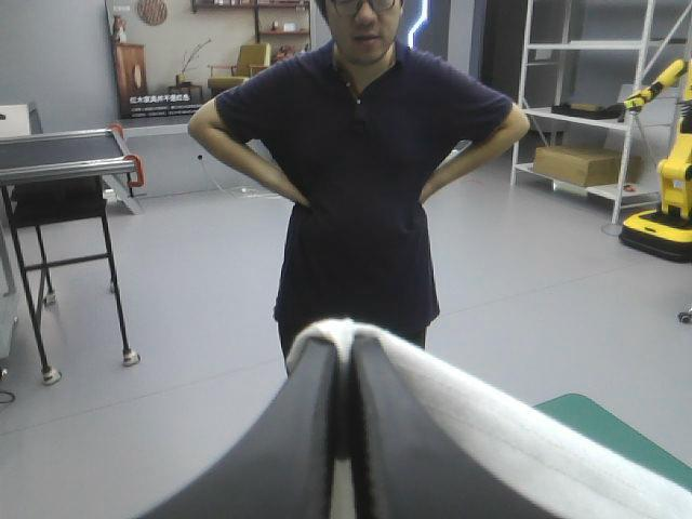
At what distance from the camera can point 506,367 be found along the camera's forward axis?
2.61 m

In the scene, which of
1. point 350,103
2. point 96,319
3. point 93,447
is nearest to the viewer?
point 350,103

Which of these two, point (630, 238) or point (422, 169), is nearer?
point (422, 169)

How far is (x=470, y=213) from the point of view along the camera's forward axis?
4.82m

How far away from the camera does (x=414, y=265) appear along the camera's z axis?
140.2 centimetres

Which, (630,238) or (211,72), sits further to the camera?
(211,72)

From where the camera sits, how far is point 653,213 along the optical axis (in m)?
4.10

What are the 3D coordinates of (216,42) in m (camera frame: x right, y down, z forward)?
(-1.233, -1.878, 5.302)

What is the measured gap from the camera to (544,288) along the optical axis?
3387 millimetres

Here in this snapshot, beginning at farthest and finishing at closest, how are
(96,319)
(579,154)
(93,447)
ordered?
(579,154), (96,319), (93,447)

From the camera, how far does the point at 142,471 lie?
6.787ft

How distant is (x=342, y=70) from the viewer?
4.135 feet

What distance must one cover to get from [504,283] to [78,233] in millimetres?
3425

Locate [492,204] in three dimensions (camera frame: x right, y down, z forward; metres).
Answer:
(1.412, -0.264, 5.028)

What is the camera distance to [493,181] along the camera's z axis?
5.79 metres

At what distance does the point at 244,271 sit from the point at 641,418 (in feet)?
8.22

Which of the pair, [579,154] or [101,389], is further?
[579,154]

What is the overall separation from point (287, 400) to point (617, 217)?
197.25 inches

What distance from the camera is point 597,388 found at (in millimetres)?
2440

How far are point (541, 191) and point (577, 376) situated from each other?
3.17 metres

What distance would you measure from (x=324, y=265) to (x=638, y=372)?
6.358 ft

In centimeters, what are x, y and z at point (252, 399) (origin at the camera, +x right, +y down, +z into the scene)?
(-40.7, 75.9, 244.0)

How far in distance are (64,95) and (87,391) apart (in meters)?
3.49
